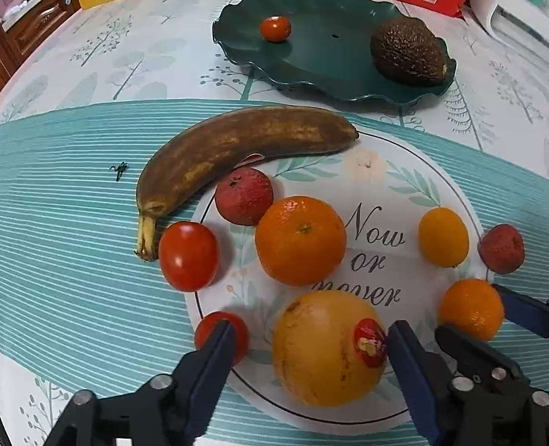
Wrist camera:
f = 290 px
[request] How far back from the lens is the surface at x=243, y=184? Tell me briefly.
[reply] The surface at x=243, y=184 sits 15.1 centimetres from the camera.
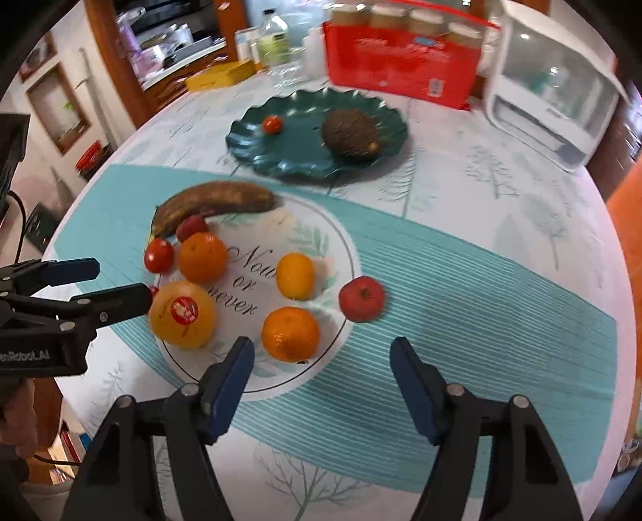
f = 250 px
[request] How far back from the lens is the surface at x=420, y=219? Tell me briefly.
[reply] The surface at x=420, y=219 sits 22.5 centimetres from the camera.
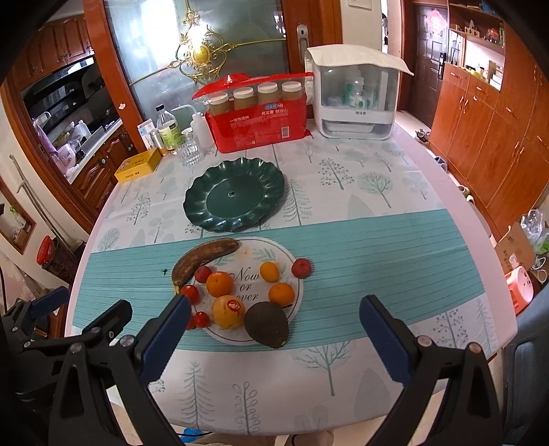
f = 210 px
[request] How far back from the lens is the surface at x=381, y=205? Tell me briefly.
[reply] The surface at x=381, y=205 sits 42.0 centimetres from the camera.
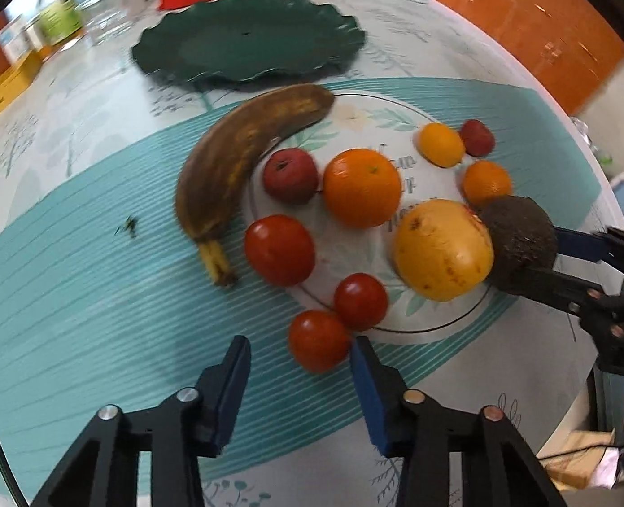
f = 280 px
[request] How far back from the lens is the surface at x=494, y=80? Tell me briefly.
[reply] The surface at x=494, y=80 sits 29.1 centimetres from the camera.
